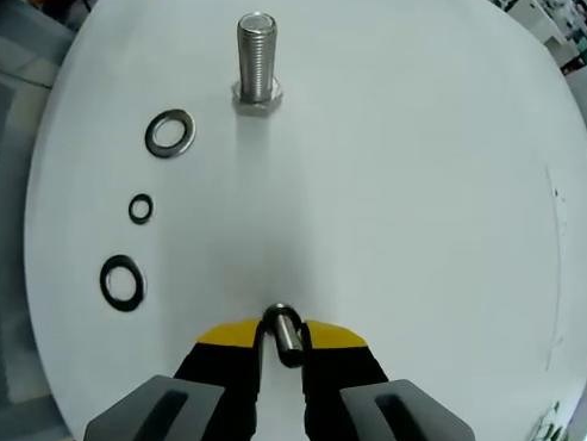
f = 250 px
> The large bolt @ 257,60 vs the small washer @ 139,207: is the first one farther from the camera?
no
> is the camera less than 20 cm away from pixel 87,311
yes
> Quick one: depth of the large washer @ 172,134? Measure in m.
around 0.142 m
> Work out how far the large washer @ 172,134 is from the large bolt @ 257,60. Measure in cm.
around 7.4 cm
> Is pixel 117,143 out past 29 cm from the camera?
no
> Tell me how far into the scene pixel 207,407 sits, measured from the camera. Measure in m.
around 0.046 m
